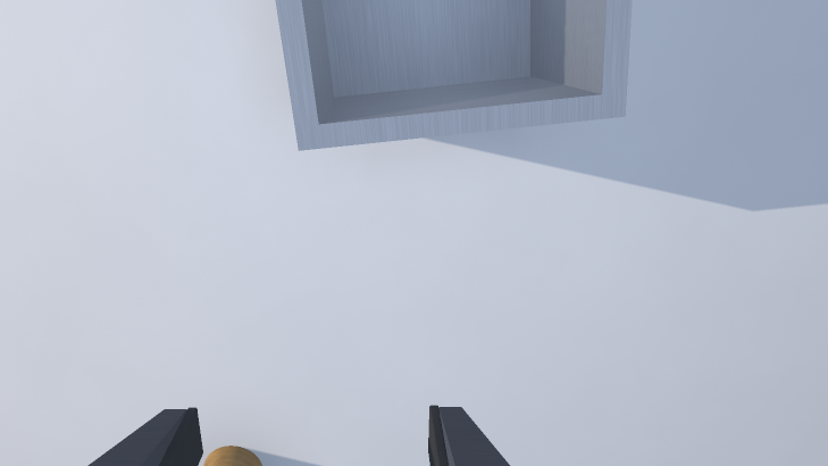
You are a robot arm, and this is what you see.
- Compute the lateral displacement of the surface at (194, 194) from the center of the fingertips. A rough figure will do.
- left: 0.07 metres
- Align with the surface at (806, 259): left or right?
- right
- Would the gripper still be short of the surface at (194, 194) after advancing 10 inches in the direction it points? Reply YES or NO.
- NO
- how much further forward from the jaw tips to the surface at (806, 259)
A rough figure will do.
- 0.19 metres
